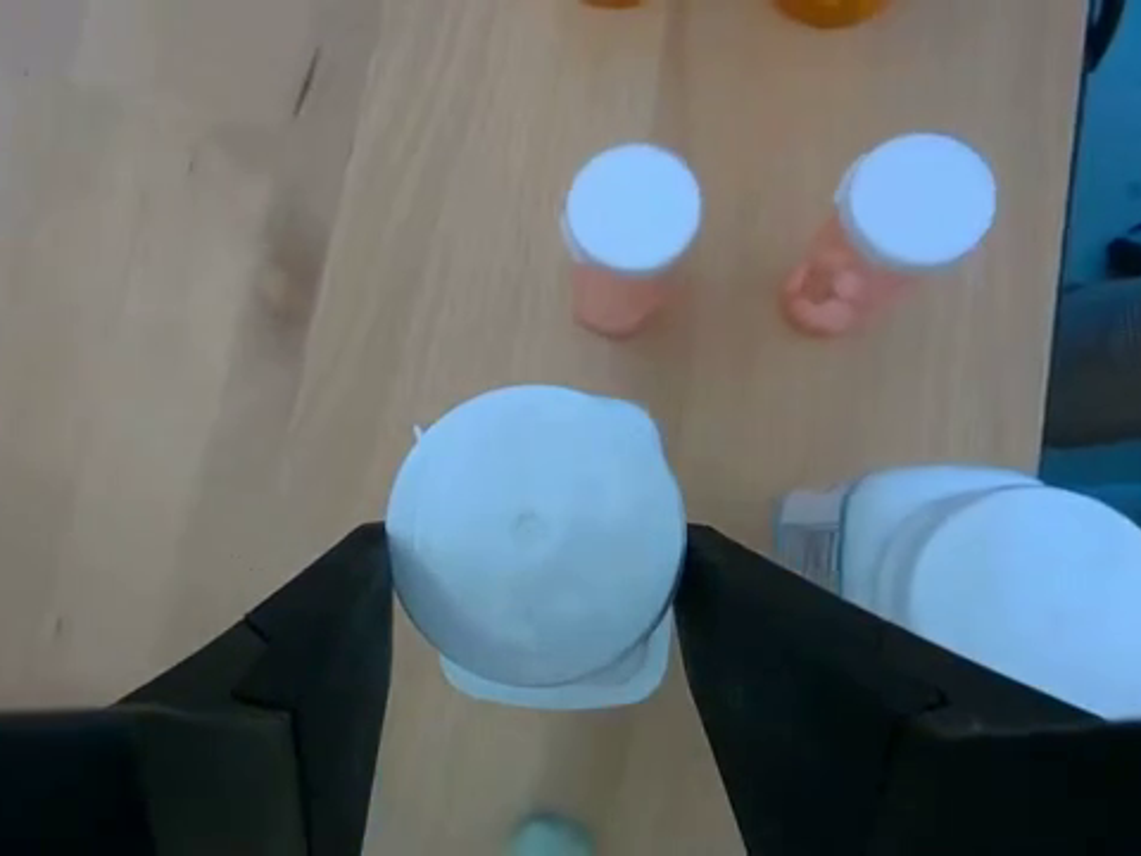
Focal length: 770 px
Would a 3.7 cm slot accommodate the white cap seen at [631, 217] widthwise? Return JSON.
Answer: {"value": true}
How far would I have to move to get from the white cap seen at [631, 217] to the bigger white bottle seen at [536, 514] in a straight line, in centimeters? Return JSON.
Answer: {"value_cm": 7.7}
Which is further into the scene, the bigger white bottle seen at [536, 514] or the white cap seen at [631, 217]? Return JSON.
Answer: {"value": "white cap"}
